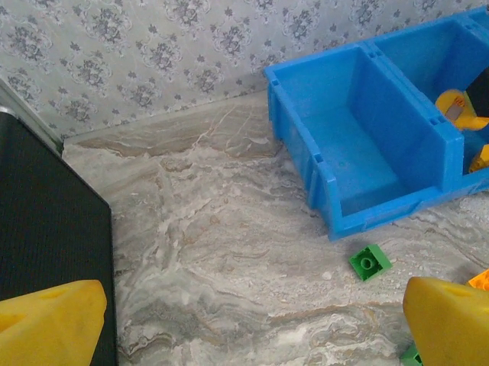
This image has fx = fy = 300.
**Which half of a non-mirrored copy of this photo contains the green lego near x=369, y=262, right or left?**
right

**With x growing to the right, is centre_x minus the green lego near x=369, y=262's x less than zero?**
yes

